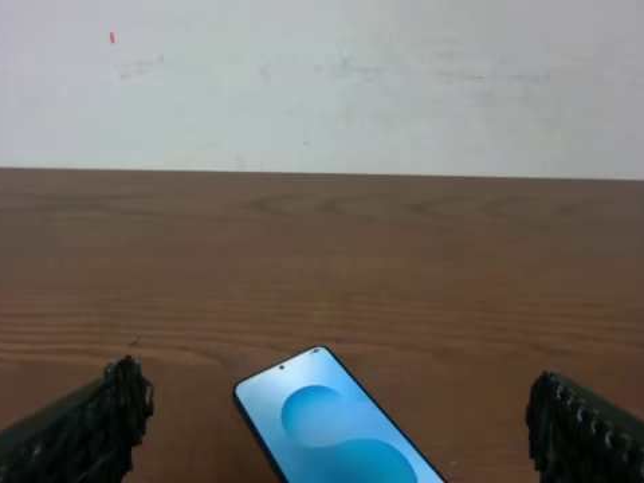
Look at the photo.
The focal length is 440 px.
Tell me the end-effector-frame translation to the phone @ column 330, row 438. Left by 0.4 centimeters / down by 14.9 centimeters / forward by 11.3 centimeters
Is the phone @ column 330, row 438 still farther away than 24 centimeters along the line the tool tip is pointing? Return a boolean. False
